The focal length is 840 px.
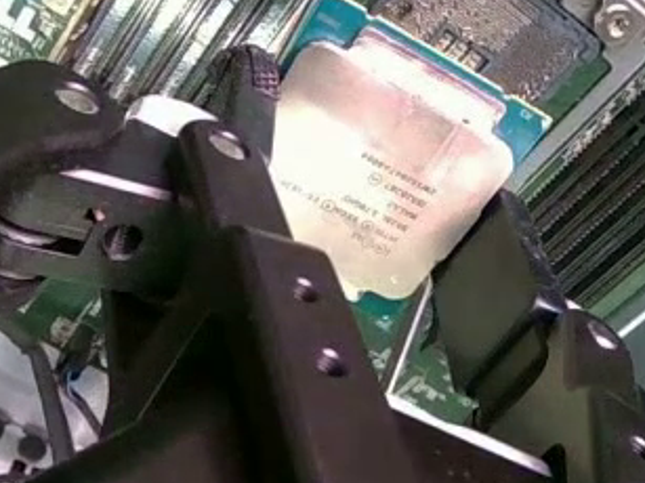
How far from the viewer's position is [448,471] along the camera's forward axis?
88mm

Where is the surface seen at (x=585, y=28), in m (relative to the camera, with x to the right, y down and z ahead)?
(0.062, -0.051, 0.197)

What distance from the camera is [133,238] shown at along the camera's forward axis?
112 mm

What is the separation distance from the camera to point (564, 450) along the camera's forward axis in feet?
0.329

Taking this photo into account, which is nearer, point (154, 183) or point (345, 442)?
point (345, 442)

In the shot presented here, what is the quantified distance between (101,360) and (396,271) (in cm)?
13.5

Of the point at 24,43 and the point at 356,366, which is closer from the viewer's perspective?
the point at 356,366

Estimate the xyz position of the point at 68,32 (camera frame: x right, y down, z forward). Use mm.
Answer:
(-62, -51, 200)

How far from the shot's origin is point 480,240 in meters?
0.154

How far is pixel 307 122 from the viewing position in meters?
0.143

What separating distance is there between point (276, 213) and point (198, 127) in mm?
20

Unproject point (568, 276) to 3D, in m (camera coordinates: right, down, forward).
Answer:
(0.070, 0.010, 0.239)

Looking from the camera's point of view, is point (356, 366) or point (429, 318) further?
point (429, 318)

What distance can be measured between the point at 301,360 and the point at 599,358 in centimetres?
5.9

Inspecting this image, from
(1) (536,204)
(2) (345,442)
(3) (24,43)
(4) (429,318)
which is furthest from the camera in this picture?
(4) (429,318)

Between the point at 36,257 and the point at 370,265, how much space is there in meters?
0.071

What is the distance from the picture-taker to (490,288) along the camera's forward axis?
5.69 inches

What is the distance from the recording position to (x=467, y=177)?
14.9cm

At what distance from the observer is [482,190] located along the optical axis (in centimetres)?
15.1

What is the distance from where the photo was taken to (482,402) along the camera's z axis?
0.134 meters

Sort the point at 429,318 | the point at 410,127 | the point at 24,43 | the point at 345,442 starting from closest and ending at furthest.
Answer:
the point at 345,442 < the point at 410,127 < the point at 24,43 < the point at 429,318

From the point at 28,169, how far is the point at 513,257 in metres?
0.082

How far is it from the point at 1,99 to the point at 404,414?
6.0cm
